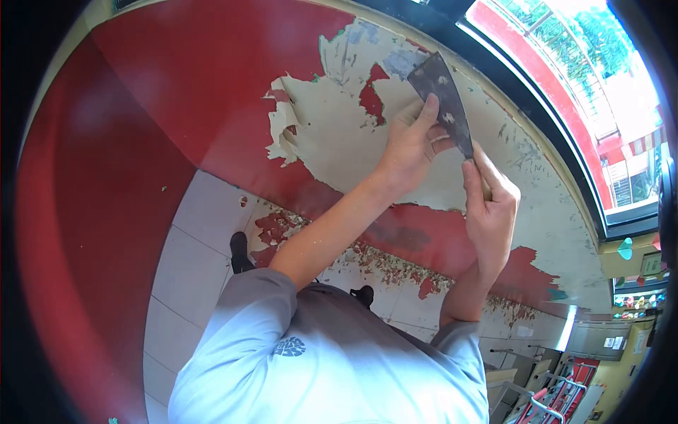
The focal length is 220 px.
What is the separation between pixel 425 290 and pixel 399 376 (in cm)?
150.1

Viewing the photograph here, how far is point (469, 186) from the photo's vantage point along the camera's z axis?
0.206 metres

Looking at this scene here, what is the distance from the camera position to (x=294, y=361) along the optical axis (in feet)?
0.607

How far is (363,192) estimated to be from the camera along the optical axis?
0.266 meters

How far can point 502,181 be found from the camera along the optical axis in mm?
183

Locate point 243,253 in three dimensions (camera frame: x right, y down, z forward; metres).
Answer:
(-0.656, 0.260, 1.258)

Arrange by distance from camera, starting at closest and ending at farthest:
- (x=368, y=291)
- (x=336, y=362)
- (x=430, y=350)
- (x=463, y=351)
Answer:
(x=336, y=362) < (x=463, y=351) < (x=430, y=350) < (x=368, y=291)

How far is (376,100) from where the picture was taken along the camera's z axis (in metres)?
0.282

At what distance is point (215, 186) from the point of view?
4.198ft

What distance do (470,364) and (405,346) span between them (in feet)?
0.382

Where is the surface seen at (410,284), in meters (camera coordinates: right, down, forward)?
(0.485, 0.544, 1.533)

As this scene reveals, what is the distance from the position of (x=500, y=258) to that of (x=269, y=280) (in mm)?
306

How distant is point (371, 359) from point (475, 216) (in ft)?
0.699

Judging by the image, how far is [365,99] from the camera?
288mm

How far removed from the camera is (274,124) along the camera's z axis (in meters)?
0.366

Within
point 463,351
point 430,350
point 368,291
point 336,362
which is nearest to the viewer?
point 336,362

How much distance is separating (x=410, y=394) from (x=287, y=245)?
0.864ft

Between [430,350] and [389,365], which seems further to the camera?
[430,350]

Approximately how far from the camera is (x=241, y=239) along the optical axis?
1274 millimetres

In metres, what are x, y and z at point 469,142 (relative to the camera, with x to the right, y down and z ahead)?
(0.133, -0.075, 0.198)

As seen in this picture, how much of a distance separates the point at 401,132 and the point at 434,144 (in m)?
0.056
